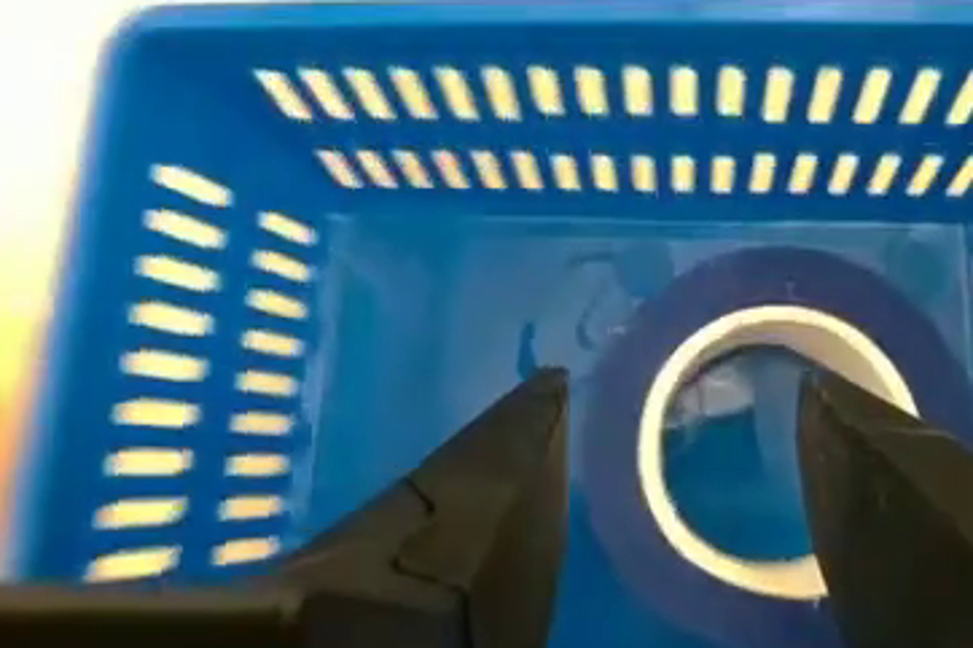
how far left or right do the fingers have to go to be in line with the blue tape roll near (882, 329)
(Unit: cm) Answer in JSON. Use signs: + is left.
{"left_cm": -3.8}
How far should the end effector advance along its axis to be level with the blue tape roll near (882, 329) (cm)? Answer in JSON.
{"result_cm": 4.4}
